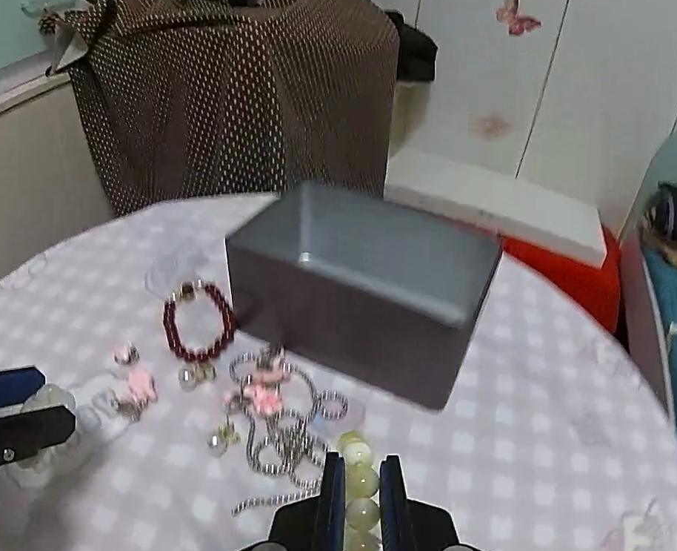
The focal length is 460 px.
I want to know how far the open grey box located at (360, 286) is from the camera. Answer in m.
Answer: 0.22 metres
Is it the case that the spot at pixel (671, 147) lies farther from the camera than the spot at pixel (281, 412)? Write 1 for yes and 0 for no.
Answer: 1
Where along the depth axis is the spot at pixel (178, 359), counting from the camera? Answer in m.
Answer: 0.27 metres
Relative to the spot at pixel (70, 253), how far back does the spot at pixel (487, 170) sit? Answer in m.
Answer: 0.96 metres
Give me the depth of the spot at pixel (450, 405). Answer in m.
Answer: 0.25 metres
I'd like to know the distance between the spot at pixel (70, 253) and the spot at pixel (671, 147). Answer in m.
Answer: 1.39 metres
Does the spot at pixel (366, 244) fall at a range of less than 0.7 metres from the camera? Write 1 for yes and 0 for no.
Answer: 1
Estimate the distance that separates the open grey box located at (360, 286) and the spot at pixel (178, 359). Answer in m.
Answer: 0.13 metres
